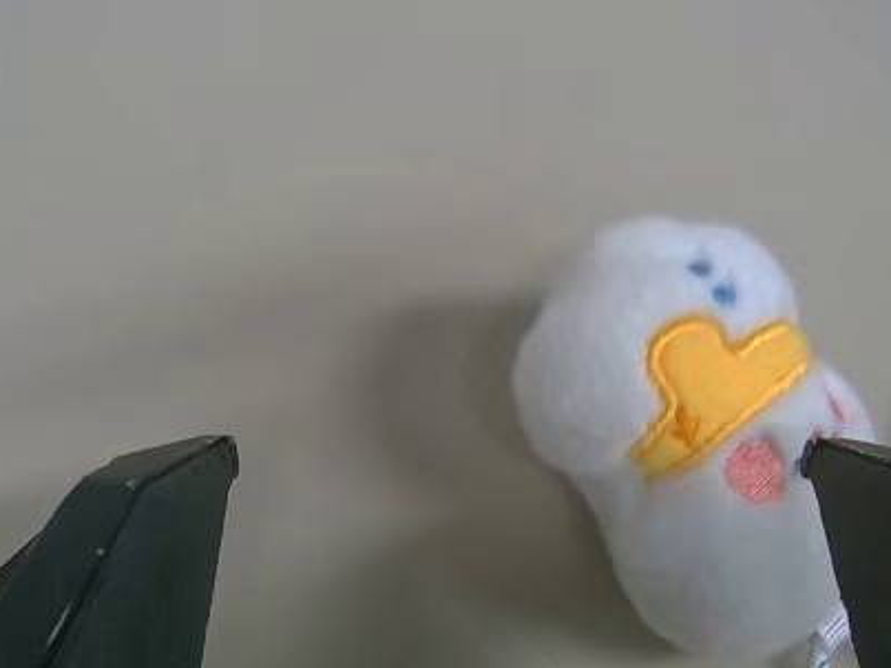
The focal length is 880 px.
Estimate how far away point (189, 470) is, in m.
0.089
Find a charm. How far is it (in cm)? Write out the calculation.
Pixel: (699, 436)
Endpoints: (591, 249), (821, 619)
Size in pixels = √((821 − 591)² + (619 − 249)²) = 436 px
Physical size ≈ 6.7 cm
Depth = focal length × physical size / size in pixels = 880 × 6.7 / 436 = 13.5 cm
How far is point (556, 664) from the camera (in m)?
0.138
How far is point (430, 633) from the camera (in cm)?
13.5
